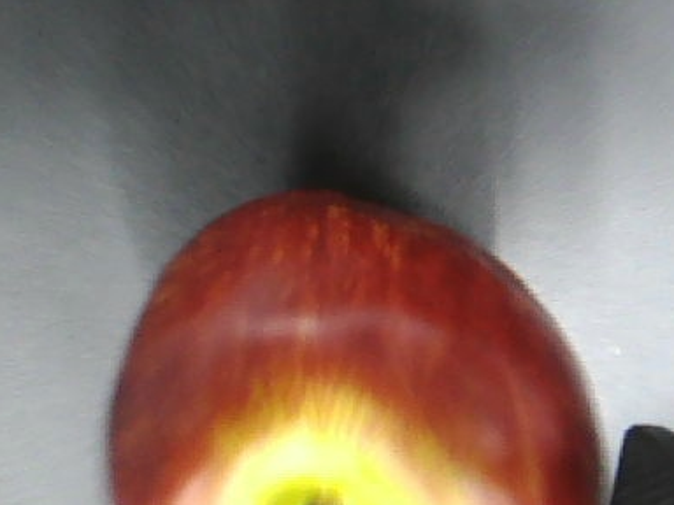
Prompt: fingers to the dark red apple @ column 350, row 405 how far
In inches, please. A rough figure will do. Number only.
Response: 1

